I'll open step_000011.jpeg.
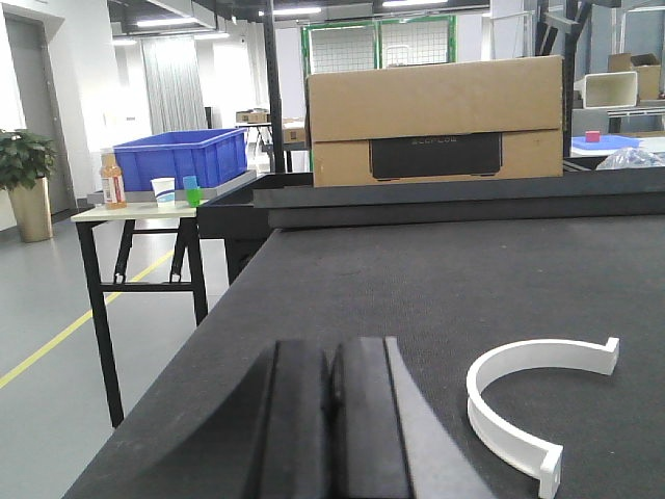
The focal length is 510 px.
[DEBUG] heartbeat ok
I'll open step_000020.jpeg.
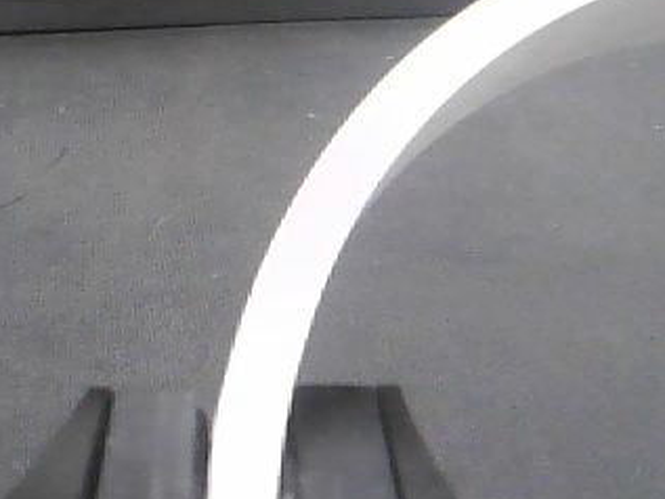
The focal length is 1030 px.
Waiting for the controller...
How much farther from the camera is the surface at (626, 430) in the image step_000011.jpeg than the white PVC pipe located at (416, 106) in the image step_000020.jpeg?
24.2 centimetres
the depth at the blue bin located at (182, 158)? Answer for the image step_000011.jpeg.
176.5 centimetres
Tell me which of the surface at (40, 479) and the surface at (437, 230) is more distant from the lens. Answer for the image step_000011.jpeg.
The surface at (40, 479)
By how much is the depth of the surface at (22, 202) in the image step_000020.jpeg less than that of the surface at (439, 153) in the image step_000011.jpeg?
33.1 centimetres
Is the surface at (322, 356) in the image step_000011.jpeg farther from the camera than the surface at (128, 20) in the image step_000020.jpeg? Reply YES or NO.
NO
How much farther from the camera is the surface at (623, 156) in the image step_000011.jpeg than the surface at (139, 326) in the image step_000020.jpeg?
47.5 centimetres
